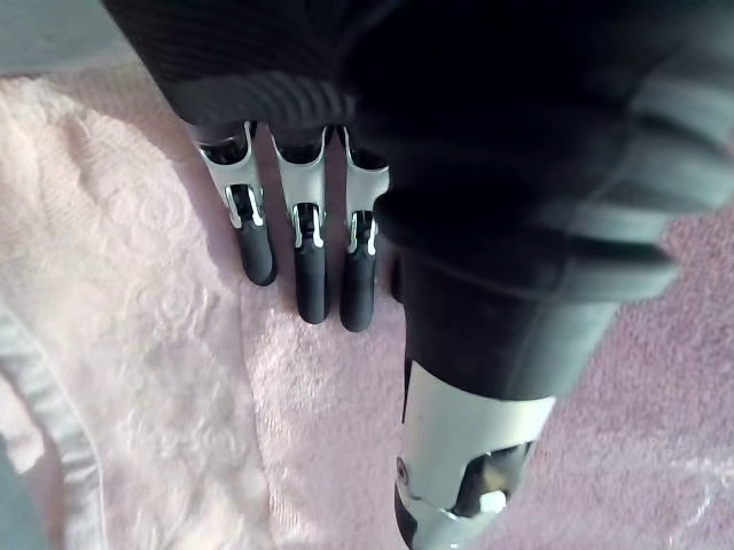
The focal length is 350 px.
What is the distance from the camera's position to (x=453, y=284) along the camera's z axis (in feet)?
0.21

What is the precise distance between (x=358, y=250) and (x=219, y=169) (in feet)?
0.18

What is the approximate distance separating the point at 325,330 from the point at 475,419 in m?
0.09

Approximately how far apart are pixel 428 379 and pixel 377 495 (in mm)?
133

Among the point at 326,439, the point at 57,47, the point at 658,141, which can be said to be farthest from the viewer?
the point at 326,439

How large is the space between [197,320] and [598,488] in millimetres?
200

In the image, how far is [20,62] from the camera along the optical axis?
104 millimetres

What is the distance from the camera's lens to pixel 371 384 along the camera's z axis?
15.9 cm

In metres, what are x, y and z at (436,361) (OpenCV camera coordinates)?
(0.013, 0.016, 0.073)

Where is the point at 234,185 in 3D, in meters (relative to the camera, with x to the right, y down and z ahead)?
(-0.049, -0.034, 0.118)

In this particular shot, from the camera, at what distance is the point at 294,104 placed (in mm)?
66

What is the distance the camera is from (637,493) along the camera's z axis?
0.16 meters

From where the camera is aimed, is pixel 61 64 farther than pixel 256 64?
Yes

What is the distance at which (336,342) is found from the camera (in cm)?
15.5

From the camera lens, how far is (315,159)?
0.378 ft

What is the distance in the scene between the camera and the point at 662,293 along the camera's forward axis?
126mm

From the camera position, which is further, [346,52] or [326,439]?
[326,439]
